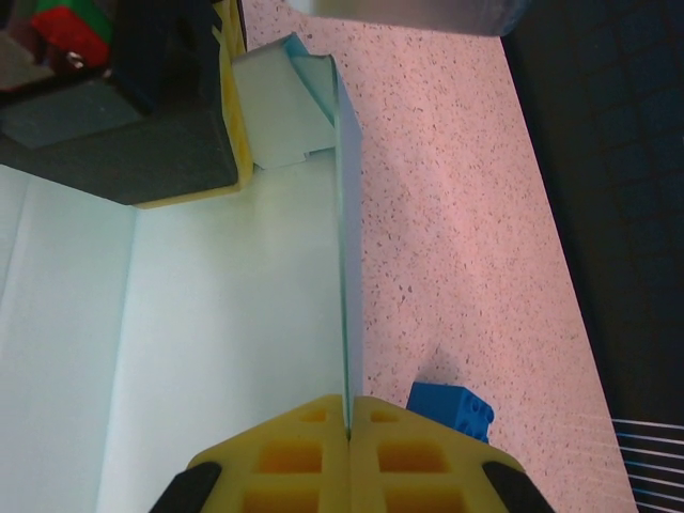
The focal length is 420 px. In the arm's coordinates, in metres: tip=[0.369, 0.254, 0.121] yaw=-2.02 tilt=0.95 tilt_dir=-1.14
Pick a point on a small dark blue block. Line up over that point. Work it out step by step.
Small dark blue block: pixel (450, 405)
Going straight down, the gripper lands at: (200, 392)
Error right in the picture ≈ 0.144 m
Error up in the picture ≈ -0.015 m
Picture right, in the arm's axes = (cos(yaw), sin(yaw)) = (cos(-2.02), sin(-2.02)) = (-0.434, -0.901)
Picture up, in the arm's axes = (-sin(yaw), cos(yaw)) = (0.901, -0.434)
Move = error right × picture right + error up × picture up = 0.144 × (-0.434, -0.901) + (-0.015) × (0.901, -0.434) = (-0.076, -0.123) m
Target = tip + move = (0.369, 0.254) + (-0.076, -0.123) = (0.293, 0.131) m
Distance to move = √((-0.076)² + (-0.123)²) = 0.145 m
Lined up already (within 0.02 m)? 0.145 ≥ 0.02, so no
